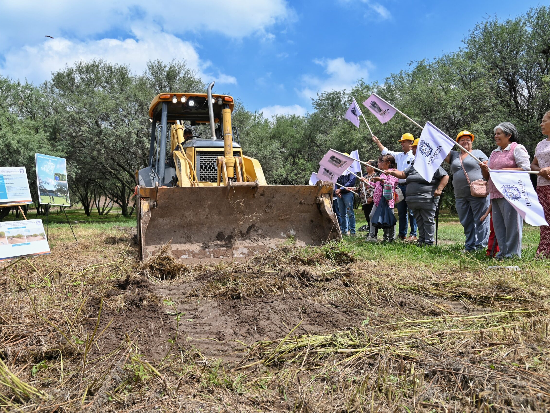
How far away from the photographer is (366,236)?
8.26 meters

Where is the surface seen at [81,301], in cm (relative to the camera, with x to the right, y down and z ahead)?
(-179, 88, 356)

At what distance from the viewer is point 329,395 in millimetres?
2064

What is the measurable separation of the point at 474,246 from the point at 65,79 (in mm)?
20922

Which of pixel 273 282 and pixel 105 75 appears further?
pixel 105 75

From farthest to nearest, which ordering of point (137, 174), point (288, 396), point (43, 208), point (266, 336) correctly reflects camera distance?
point (43, 208) > point (137, 174) > point (266, 336) > point (288, 396)

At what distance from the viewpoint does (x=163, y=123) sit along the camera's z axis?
644cm

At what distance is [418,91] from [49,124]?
16.7 m

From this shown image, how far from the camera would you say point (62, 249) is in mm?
7059

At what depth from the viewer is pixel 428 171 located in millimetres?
5377

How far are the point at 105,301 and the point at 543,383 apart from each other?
10.8ft

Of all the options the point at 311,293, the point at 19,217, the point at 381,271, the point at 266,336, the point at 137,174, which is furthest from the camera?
the point at 19,217

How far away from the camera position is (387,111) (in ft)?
24.7

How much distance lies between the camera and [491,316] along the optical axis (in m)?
3.03

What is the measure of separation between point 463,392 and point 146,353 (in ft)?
6.30

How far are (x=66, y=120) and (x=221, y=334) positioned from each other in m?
17.4

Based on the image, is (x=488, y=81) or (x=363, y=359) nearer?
(x=363, y=359)

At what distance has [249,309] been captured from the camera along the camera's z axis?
3463 millimetres

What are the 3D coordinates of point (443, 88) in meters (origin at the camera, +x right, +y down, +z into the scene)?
(7.80, -5.45, 18.11)

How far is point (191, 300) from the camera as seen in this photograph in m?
3.72

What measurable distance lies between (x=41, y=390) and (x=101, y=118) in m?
17.6

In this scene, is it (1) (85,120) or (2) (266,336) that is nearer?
(2) (266,336)

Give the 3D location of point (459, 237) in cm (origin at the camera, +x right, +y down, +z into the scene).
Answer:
(417, 69, 882)
